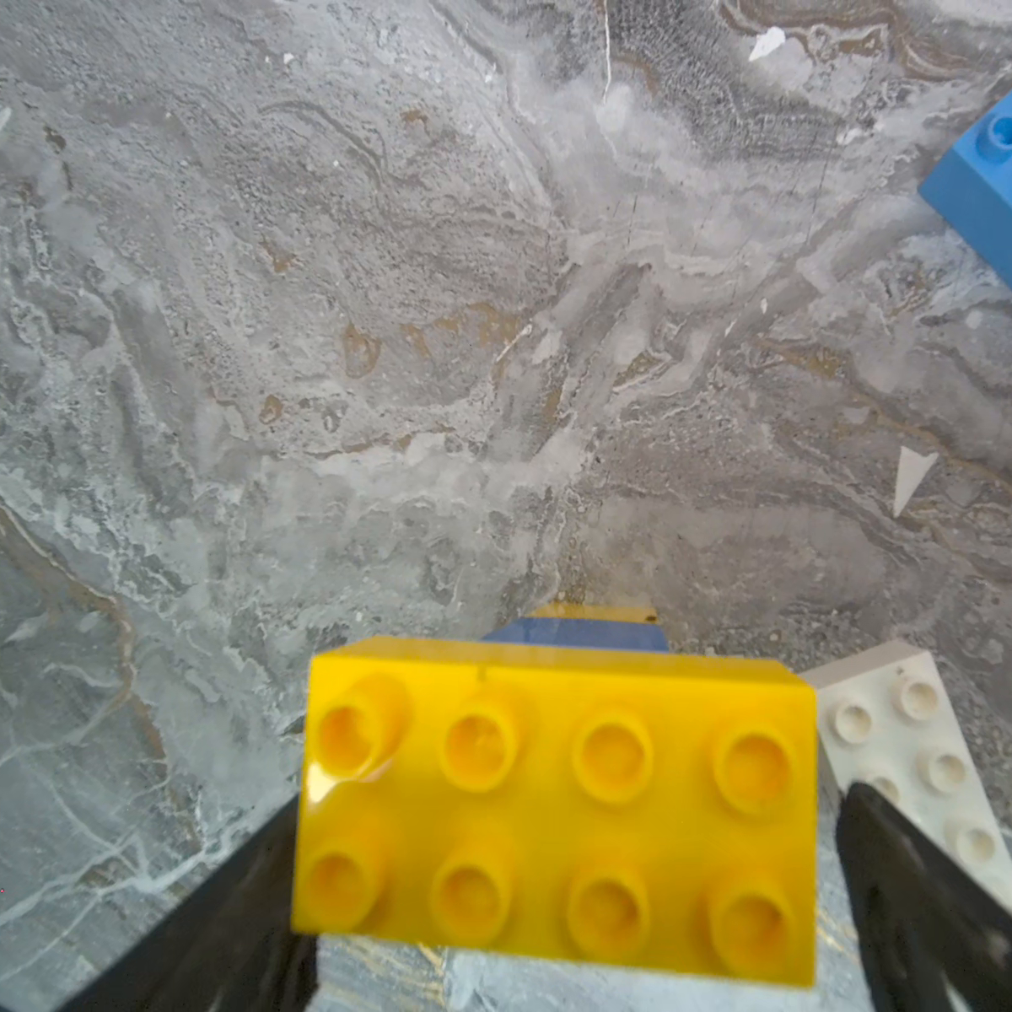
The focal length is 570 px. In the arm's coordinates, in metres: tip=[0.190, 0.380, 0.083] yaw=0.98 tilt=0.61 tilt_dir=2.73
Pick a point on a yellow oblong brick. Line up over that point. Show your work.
Yellow oblong brick: at (557, 789)
Where the gripper would land: (593, 822)
Gap right in the picture ≈ 0.000 m
Gap up in the picture ≈ 0.016 m
Picture right, in the arm's axes = (cos(yaw), sin(yaw)) = (cos(0.98), sin(0.98)) = (0.557, 0.830)
Picture up, in the arm's axes = (-sin(yaw), cos(yaw)) = (-0.830, 0.557)
Move = gap right · picture right + gap up · picture up = 0.000 · (0.557, 0.830) + 0.016 · (-0.830, 0.557) = (-0.013, 0.009) m
Goal = tip + move = (0.190, 0.380) + (-0.013, 0.009) = (0.177, 0.389) m
Distance to move = √((-0.013)² + 0.009²) = 0.016 m
Already lined up (within 0.02 m)? 0.016 < 0.02, so yes
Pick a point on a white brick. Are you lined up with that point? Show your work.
White brick: at (907, 728)
Where the gripper would land: (593, 822)
Gap right in the picture ≈ 0.070 m
Gap up in the picture ≈ 0.005 m
Picture right, in the arm's axes = (cos(yaw), sin(yaw)) = (cos(0.98), sin(0.98)) = (0.557, 0.830)
Picture up, in the arm's axes = (-sin(yaw), cos(yaw)) = (-0.830, 0.557)
Move = gap right · picture right + gap up · picture up = 0.070 · (0.557, 0.830) + 0.005 · (-0.830, 0.557) = (0.035, 0.061) m
Goal = tip + move = (0.190, 0.380) + (0.035, 0.061) = (0.225, 0.441) m
Distance to move = √(0.035² + 0.061²) = 0.070 m
Lined up (within 0.02 m)? 0.070 ≥ 0.02, so no
